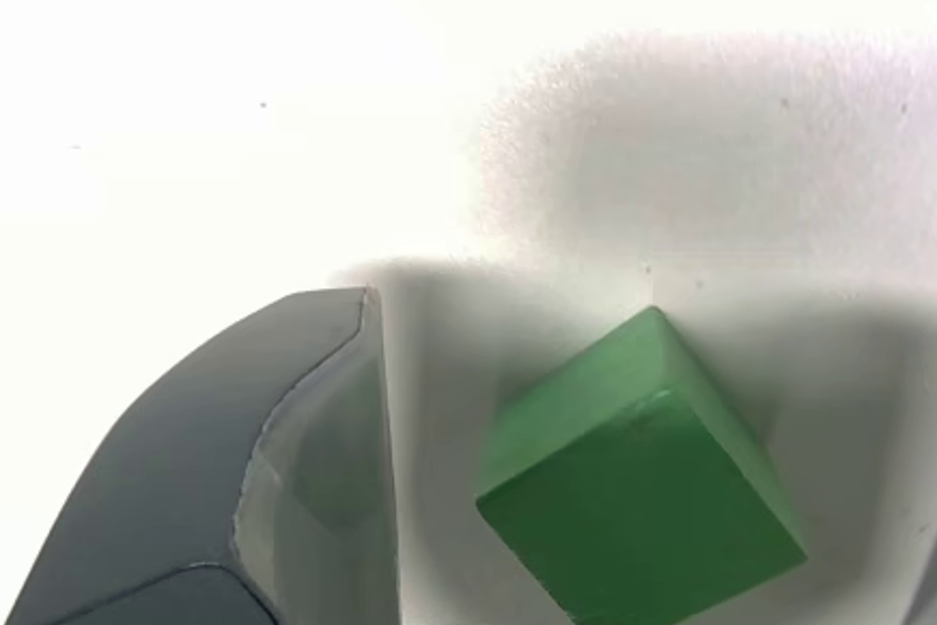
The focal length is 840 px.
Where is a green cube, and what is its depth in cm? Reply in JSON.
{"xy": [627, 485], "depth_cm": 13.8}
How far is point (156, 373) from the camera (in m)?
0.20
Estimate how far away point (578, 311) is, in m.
0.17
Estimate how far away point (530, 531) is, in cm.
14.5
